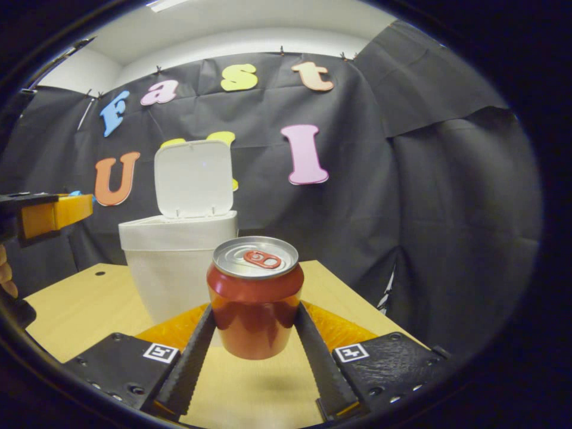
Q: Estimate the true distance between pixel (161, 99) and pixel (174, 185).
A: 0.801 m
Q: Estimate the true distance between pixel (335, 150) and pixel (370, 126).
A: 0.258 m
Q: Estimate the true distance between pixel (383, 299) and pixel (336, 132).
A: 0.982 m
